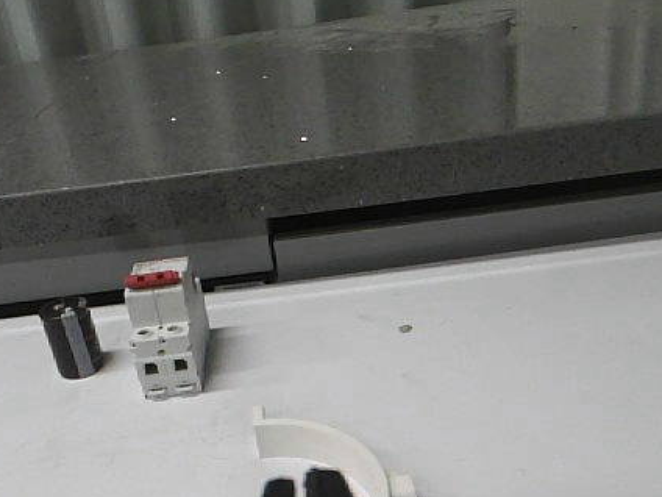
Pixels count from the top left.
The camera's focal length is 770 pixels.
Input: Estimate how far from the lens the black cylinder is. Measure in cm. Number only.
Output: 47.4
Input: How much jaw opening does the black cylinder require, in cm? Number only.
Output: 2.8
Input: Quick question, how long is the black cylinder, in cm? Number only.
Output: 5.1
